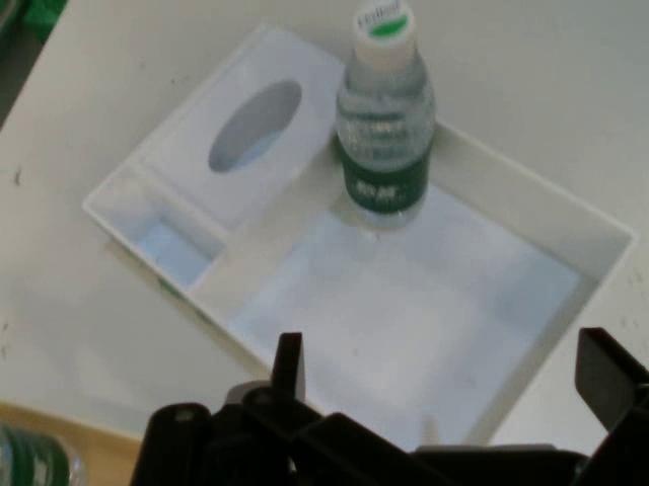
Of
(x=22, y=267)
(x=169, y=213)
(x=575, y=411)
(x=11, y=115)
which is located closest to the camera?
(x=575, y=411)

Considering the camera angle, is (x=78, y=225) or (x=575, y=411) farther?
(x=78, y=225)

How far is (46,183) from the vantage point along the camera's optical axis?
0.529m

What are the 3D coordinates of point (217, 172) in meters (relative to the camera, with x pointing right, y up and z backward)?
(-0.074, 0.048, -0.425)

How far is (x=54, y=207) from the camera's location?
0.518 metres

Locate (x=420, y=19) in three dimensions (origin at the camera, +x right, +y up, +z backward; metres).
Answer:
(0.085, 0.199, -0.552)

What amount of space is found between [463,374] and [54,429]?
0.285 meters

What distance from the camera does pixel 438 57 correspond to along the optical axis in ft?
1.745

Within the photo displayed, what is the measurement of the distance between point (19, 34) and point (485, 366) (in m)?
0.687

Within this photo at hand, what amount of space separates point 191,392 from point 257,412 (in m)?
0.333

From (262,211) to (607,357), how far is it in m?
0.285

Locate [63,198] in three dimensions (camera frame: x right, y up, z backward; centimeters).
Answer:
(-22.0, 3.7, -52.0)

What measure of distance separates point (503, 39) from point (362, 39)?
0.272 m

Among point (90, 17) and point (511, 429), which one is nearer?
point (511, 429)

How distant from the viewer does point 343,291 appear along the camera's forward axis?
17.86 inches

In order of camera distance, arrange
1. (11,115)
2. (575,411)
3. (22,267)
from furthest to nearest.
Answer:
(11,115) → (22,267) → (575,411)

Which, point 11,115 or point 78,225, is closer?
point 78,225

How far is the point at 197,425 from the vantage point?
117mm

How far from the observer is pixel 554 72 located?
511 millimetres

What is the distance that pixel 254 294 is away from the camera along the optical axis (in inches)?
18.14

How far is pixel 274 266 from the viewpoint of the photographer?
46.6 centimetres

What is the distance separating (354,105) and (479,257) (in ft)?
0.543

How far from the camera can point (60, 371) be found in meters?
0.457
